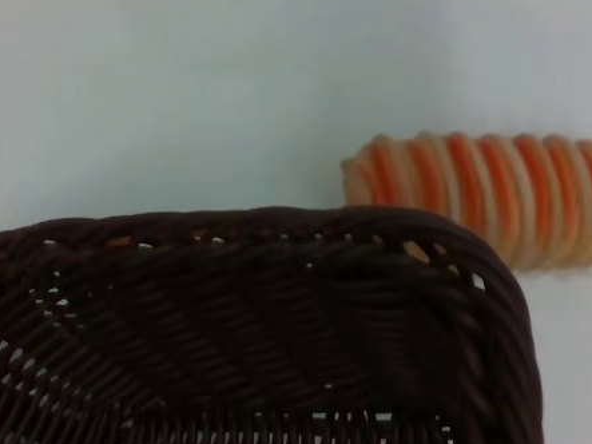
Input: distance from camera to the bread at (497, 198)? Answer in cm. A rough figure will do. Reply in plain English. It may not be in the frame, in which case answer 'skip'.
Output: I'd estimate 34 cm.
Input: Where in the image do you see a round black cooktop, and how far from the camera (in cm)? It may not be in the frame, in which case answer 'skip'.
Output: skip
